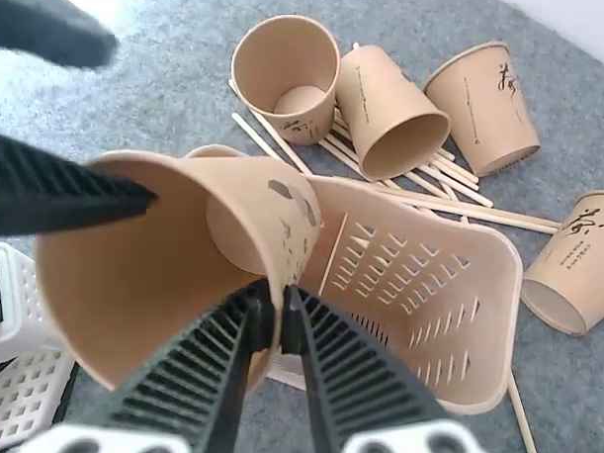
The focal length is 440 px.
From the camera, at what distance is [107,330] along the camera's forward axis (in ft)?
0.513

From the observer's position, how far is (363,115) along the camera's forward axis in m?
0.326

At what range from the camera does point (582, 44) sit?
0.439 m

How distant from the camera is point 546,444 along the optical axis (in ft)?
0.972

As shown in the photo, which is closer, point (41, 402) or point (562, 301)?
point (41, 402)

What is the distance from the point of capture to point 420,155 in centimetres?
36.3

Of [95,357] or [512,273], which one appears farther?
[512,273]

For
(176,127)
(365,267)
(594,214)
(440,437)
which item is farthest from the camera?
(176,127)

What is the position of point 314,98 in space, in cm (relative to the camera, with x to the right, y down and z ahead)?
(1.1, -11.0, 38.2)

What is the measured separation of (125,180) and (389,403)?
0.356 ft

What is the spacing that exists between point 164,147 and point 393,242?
8.99 inches

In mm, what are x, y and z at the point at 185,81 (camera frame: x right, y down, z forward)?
(-104, -129, 401)

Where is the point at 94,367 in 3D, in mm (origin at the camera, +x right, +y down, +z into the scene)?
(-66, 45, 144)

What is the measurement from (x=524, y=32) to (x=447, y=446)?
48.4 cm

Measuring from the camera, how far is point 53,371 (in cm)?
29.3

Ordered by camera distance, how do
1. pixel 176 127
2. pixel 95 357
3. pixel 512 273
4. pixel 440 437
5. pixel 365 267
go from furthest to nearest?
pixel 176 127 > pixel 365 267 > pixel 512 273 > pixel 95 357 > pixel 440 437

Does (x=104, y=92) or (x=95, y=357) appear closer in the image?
(x=95, y=357)

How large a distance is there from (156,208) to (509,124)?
10.77 inches

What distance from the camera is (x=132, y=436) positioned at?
0.074 m

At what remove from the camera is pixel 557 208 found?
0.369m

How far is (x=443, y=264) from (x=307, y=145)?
0.189 metres

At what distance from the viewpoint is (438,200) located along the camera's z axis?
359 millimetres

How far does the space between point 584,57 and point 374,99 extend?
10.62 inches
